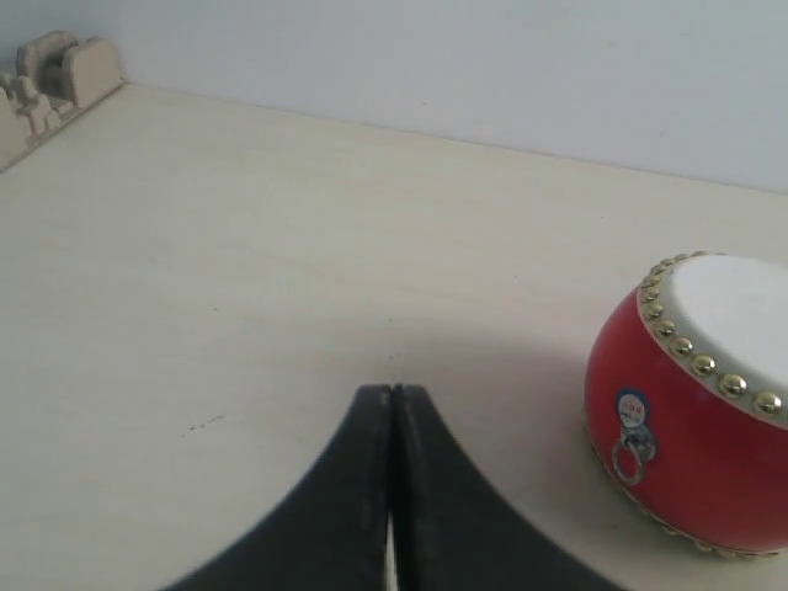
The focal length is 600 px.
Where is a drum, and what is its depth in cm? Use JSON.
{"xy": [696, 425], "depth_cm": 25.9}
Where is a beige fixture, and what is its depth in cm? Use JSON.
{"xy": [49, 80], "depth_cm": 59.7}
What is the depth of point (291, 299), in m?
0.42
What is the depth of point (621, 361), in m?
0.29
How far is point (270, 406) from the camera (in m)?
0.34
